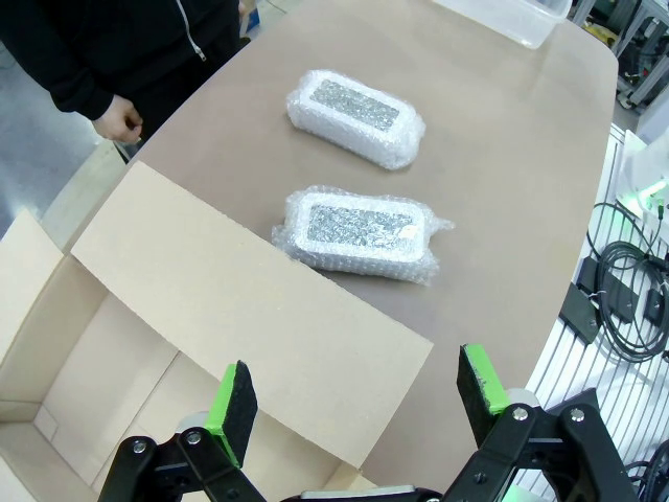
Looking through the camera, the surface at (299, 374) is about 31.4 centimeters away.
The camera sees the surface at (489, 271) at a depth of 49.9 centimeters.
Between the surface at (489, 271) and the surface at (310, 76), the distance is 36.6 centimeters.
